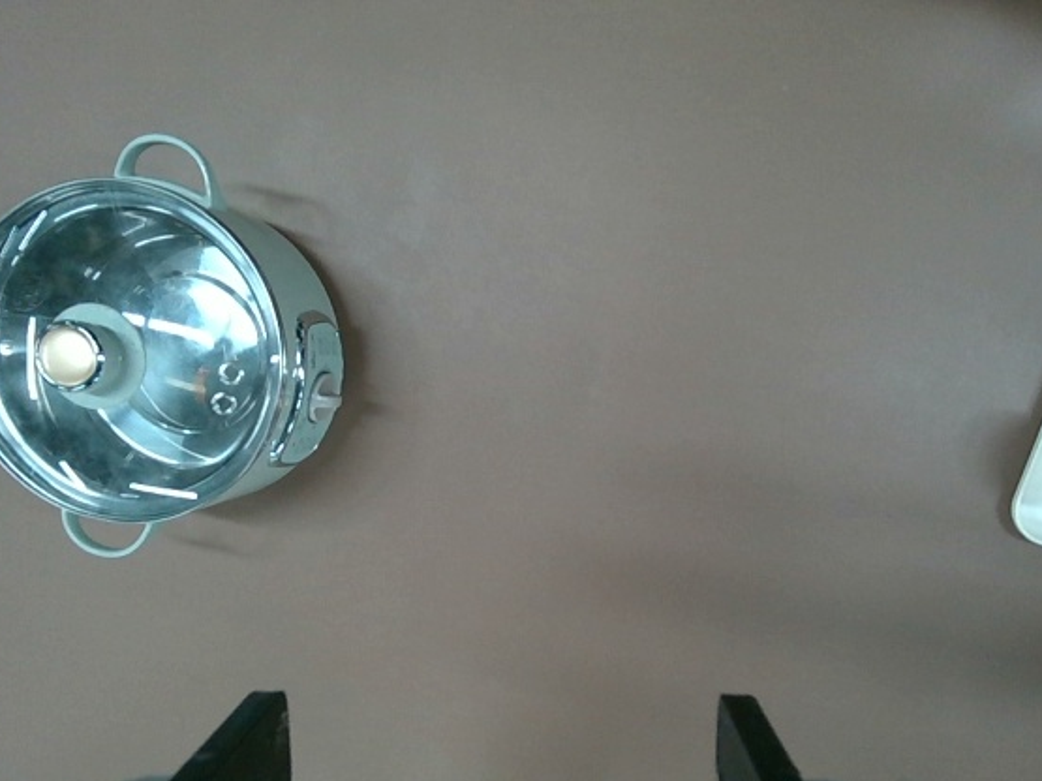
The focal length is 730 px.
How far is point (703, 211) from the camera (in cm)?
61.0
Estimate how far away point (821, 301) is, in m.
0.616
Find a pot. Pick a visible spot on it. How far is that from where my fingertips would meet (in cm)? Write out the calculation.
Where the fingertips would meet: at (502, 733), depth ≈ 16.4 cm
Pot: at (160, 342), depth ≈ 57.2 cm
Forward = object depth − fingertip depth = 57.2 − 16.4 = 40.8 cm
Right of the fingertips ≈ -29.6 cm
Down from the fingertips ≈ -15.4 cm
Distance = √(forward² + right² + down²) = √(40.8² + (-29.6)² + (-15.4)²) = 52.7 cm
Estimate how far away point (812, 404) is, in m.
0.628
